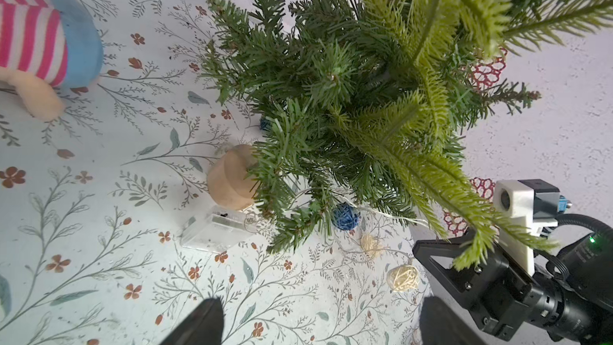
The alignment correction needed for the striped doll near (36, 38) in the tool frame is 244 millimetres left and 76 millimetres up.
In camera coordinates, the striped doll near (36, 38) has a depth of 218 millimetres.
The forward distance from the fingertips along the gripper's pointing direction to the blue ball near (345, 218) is 335 millimetres.
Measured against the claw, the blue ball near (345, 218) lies right.
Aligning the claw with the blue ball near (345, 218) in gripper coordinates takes 32 millimetres right and 226 millimetres down.
